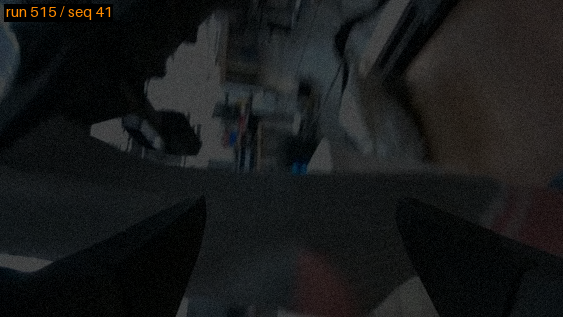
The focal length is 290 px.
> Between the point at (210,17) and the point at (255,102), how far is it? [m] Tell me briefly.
Around 4.312 m.
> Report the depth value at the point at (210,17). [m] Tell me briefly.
Somewhere near 0.230 m.
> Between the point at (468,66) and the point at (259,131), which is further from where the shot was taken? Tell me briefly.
Looks like the point at (259,131).
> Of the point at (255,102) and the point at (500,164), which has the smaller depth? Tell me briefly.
That's the point at (500,164).
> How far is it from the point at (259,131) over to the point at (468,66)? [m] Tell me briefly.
That's roughly 3.901 m.
